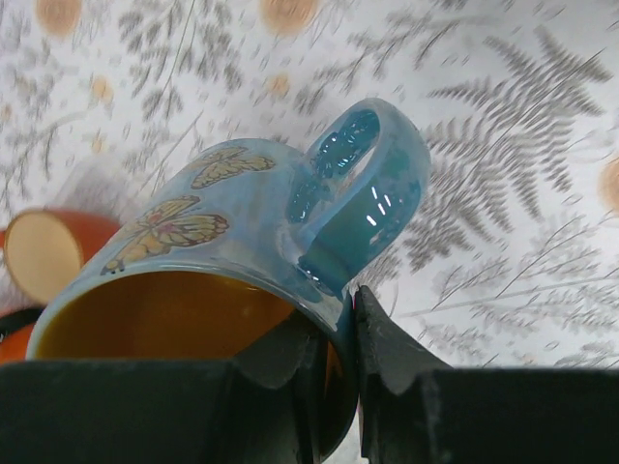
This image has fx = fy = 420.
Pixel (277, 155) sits 14.0 centimetres from the camera.
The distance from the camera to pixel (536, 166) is 23.2 centimetres.
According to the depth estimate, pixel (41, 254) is 28.5 centimetres from the camera.
